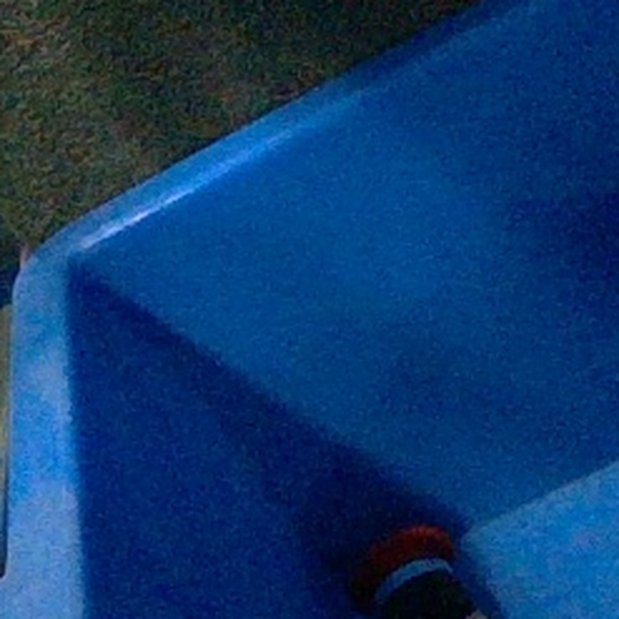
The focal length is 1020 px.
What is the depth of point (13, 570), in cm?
18.9
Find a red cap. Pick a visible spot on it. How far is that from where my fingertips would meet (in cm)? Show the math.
Where the fingertips would meet: pixel (364, 564), depth: about 10.0 cm
Red cap: pixel (419, 542), depth: about 33.0 cm
Ahead = object depth - fingertip depth = 33.0 - 10.0 = 23.0 cm
Right of the fingertips: about 3.8 cm
Down from the fingertips: about 4.5 cm
Distance = sqrt(ahead^2 + right^2 + down^2) = sqrt(23.0^2 + 3.8^2 + 4.5^2) = 23.7 cm
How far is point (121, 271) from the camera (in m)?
0.272
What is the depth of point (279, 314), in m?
0.290
